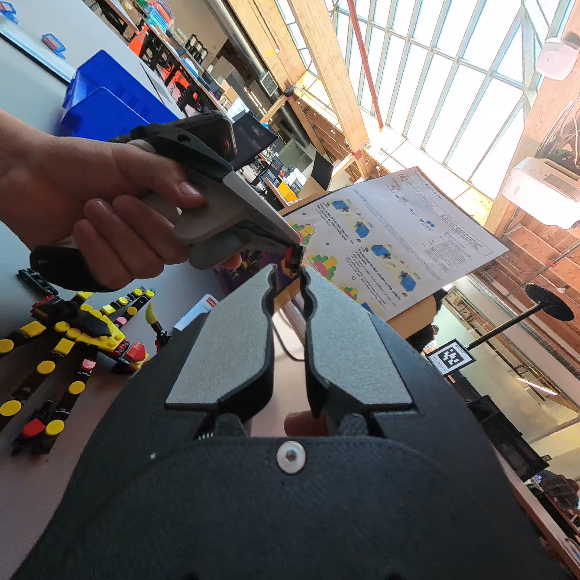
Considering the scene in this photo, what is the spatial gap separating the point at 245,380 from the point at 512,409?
702.8 centimetres

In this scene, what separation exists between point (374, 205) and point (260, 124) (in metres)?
1.481

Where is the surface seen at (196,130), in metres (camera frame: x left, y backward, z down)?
(0.086, -0.224, -0.147)

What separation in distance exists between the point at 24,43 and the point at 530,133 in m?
3.589

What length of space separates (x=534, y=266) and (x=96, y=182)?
6.164m

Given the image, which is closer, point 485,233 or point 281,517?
point 281,517

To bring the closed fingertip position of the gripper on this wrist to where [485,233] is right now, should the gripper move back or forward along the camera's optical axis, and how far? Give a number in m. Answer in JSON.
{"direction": "forward", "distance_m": 0.359}

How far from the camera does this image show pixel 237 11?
498.9cm

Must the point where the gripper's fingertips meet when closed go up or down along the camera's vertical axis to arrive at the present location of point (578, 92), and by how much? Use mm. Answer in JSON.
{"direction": "up", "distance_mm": 1503}

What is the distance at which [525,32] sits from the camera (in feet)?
11.469

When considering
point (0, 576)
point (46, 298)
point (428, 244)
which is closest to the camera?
point (0, 576)

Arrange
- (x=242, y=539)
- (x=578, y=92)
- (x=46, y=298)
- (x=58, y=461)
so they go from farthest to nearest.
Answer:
1. (x=578, y=92)
2. (x=46, y=298)
3. (x=58, y=461)
4. (x=242, y=539)

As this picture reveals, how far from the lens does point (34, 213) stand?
15.1 centimetres

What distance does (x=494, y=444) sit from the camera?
6.697ft

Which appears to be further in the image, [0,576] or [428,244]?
[428,244]

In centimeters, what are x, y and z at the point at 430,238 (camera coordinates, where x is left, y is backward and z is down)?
(-28.0, -48.4, -10.2)

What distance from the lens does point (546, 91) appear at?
79.24 inches

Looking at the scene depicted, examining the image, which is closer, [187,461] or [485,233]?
[187,461]

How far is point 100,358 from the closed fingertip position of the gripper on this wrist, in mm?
174

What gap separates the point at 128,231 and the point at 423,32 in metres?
7.125

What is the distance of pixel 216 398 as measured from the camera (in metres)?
0.064

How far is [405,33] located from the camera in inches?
193.68

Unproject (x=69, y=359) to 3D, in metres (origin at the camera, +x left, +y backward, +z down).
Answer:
(0.163, -0.180, 0.052)

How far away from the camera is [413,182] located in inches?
22.53

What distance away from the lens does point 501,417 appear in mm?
2101

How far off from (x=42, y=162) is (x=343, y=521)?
0.736 feet

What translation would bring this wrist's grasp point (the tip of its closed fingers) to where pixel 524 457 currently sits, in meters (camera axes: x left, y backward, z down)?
(-1.859, -1.773, 1.337)
